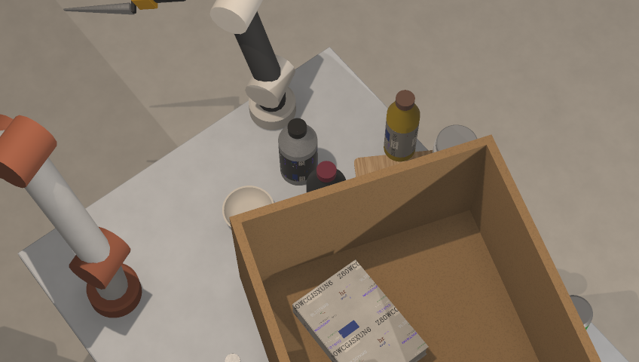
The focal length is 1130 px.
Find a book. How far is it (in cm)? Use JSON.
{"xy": [357, 320], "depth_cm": 171.1}
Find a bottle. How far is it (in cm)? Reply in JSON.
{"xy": [298, 151], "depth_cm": 177.0}
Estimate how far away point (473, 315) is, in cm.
175.1
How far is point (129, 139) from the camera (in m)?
2.90
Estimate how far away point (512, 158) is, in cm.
286.4
